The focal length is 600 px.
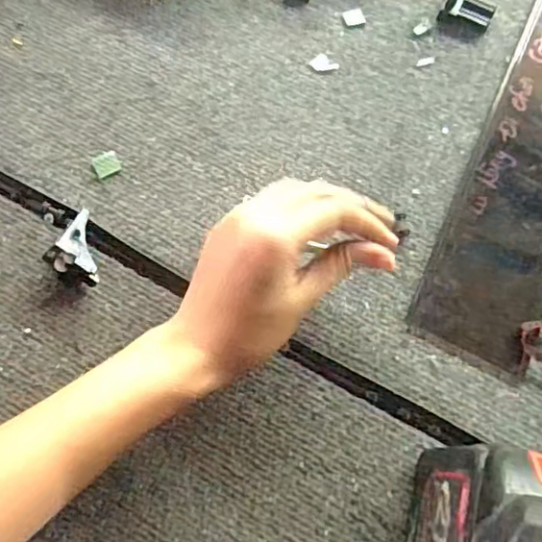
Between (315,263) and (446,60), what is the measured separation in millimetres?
226

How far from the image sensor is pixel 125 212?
39.1 cm

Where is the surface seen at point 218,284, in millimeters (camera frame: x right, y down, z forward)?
(-28, 7, 312)

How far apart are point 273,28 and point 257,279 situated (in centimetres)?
23.7

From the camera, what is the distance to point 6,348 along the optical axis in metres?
0.363

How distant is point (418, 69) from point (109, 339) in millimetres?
297

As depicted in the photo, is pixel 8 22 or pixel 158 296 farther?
pixel 8 22

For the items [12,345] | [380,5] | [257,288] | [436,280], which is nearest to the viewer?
[257,288]

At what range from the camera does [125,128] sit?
16.04 inches

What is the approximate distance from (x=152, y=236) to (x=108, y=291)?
0.149 feet

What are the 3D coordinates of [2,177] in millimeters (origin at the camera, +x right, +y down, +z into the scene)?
(-182, -63, 388)

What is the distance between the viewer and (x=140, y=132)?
0.408 meters

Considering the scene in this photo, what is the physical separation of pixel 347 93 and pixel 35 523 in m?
0.336

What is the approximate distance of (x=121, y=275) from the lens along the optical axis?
1.252 ft

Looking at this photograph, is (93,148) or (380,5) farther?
(380,5)

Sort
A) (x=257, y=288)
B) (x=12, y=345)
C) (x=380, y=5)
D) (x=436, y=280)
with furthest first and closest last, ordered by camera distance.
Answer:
1. (x=380, y=5)
2. (x=436, y=280)
3. (x=12, y=345)
4. (x=257, y=288)

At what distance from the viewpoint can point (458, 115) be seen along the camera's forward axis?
0.441 meters

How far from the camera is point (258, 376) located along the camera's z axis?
1.228ft

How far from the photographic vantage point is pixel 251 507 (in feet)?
1.170

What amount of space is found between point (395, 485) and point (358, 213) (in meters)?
0.161

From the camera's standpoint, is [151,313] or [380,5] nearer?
[151,313]

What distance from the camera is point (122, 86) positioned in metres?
0.416

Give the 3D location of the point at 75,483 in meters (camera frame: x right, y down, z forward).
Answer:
(-0.097, 0.105, 0.299)
